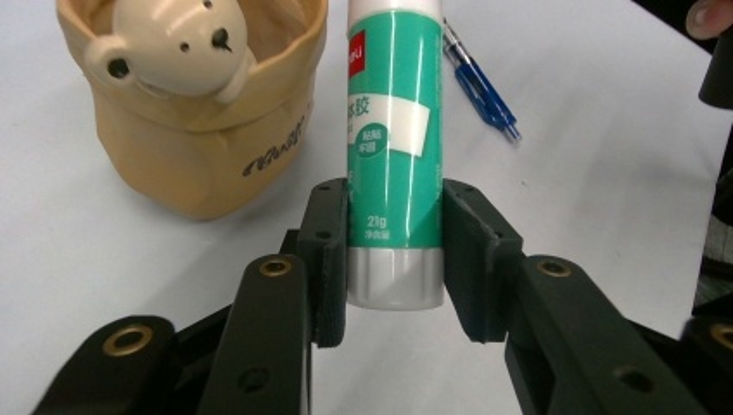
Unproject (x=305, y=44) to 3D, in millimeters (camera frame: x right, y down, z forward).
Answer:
(-19, -51, 115)

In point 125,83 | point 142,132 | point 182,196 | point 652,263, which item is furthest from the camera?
point 652,263

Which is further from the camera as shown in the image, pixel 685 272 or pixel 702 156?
pixel 702 156

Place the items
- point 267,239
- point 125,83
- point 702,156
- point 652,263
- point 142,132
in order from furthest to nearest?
point 702,156
point 652,263
point 267,239
point 142,132
point 125,83

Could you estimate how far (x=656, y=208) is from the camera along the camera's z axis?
0.803 ft

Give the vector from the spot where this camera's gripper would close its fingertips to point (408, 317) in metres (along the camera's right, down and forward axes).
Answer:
(0.009, 0.041, 0.054)

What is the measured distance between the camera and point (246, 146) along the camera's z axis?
0.412 feet

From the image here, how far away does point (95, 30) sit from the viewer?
11.3 centimetres

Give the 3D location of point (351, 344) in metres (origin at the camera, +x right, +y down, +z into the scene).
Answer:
(-0.006, 0.057, 0.155)

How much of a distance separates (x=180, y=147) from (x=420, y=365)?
0.126m

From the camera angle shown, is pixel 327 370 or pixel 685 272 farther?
pixel 685 272

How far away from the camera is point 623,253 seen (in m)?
0.220

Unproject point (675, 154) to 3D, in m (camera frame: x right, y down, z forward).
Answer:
(0.229, -0.040, 0.277)

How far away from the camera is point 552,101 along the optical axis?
0.856 feet

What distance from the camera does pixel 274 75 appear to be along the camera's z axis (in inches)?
4.37

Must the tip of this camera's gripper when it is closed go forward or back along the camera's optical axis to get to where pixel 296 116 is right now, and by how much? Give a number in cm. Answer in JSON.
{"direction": "forward", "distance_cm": 2.7}

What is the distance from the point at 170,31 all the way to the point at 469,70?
0.648 feet

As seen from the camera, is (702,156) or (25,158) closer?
(25,158)

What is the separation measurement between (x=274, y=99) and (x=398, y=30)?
0.049m

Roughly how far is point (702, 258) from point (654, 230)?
0.143 ft

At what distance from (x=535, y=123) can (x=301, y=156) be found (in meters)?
0.158

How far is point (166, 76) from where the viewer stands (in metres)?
0.080

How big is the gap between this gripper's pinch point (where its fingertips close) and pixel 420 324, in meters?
0.071

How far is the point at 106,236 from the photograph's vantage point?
146 mm

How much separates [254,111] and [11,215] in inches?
4.27

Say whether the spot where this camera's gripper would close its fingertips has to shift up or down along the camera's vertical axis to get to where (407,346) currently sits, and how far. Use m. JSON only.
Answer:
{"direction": "down", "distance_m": 0.052}

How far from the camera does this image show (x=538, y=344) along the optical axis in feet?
0.212
